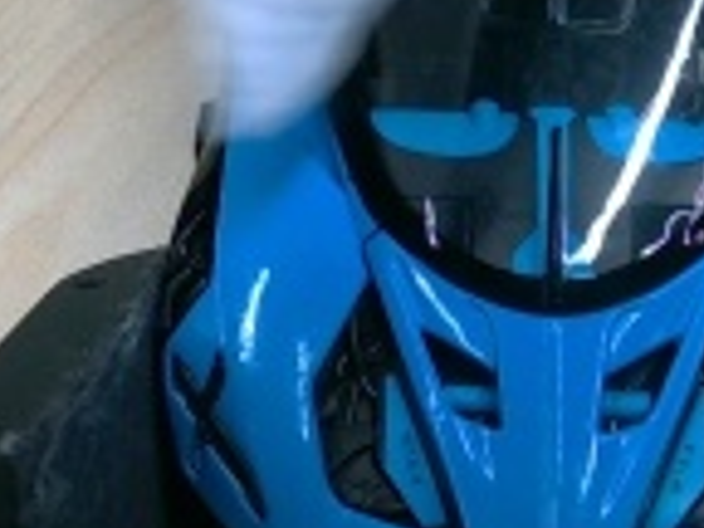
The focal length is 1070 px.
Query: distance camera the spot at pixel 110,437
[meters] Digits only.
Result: 0.076
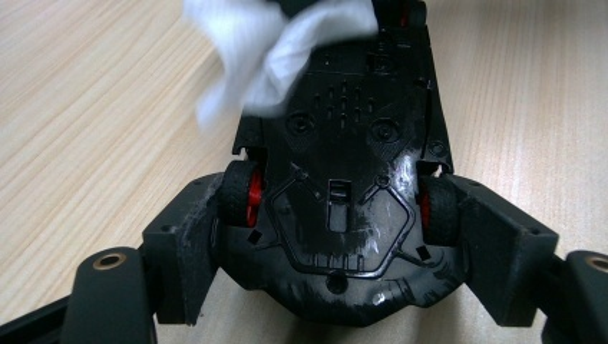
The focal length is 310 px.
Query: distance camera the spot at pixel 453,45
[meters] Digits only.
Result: 0.164
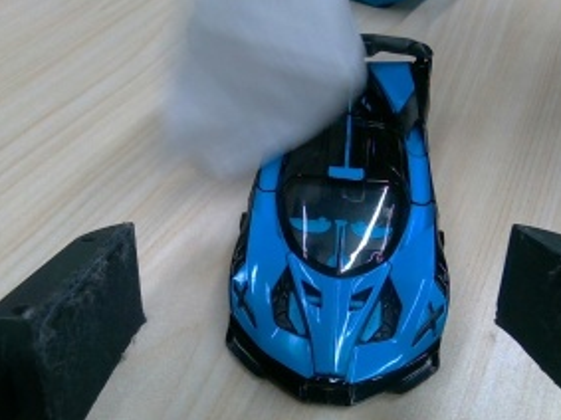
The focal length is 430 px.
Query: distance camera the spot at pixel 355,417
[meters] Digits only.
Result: 0.130
